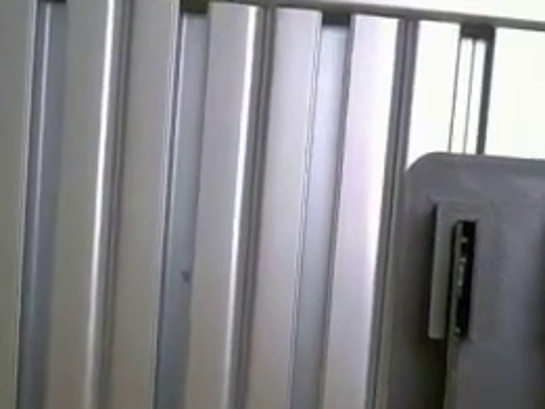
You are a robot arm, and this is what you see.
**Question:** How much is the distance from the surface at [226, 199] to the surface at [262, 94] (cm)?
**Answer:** 3.2cm

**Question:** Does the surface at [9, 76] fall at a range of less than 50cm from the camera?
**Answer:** yes

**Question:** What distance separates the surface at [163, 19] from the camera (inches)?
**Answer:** 9.9in

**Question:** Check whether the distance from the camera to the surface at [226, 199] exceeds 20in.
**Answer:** no

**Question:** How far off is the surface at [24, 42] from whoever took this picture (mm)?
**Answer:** 255mm

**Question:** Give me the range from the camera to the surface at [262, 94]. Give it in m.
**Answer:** 0.246m

